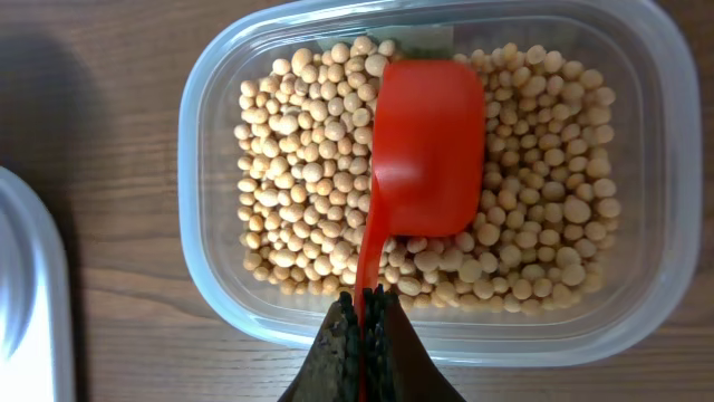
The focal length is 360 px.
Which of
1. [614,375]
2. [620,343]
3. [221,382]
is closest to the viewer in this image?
[620,343]

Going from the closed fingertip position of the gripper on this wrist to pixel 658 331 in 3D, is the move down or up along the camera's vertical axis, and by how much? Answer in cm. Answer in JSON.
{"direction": "down", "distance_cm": 2.5}

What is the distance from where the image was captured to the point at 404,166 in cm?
11.1

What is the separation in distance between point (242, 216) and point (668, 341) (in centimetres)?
19.4

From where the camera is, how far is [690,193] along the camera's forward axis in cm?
9.9

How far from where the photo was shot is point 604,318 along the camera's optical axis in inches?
4.15

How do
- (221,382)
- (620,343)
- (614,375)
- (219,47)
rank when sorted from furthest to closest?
(221,382) → (614,375) → (219,47) → (620,343)

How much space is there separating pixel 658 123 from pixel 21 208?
1.005 ft

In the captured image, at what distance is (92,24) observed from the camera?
225 millimetres

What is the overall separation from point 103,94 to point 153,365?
171 mm

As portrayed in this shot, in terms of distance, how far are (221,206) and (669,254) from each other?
0.474ft

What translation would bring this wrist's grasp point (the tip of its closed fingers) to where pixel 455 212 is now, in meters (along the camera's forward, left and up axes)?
(0.022, -0.033, 0.030)

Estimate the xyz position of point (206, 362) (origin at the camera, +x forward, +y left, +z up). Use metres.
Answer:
(0.212, 0.086, -0.096)

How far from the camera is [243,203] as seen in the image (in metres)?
0.14

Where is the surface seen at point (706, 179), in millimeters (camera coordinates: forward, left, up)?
(157, -154, 9)

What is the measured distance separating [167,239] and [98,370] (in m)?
0.10

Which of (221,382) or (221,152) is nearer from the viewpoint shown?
(221,152)

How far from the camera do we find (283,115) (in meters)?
0.14

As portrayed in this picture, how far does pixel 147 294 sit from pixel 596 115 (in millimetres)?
245

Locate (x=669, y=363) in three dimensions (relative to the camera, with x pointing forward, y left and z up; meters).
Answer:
(0.161, -0.142, -0.073)

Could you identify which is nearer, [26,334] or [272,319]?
[272,319]

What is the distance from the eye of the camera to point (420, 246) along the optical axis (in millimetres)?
128

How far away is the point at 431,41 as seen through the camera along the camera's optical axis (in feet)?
0.41

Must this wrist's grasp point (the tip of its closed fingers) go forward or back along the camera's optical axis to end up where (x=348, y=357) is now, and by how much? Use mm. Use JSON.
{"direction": "back", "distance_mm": 25}

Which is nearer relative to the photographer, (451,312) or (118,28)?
(451,312)

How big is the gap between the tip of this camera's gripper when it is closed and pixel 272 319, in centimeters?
4.0

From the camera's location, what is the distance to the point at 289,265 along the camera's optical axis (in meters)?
0.14
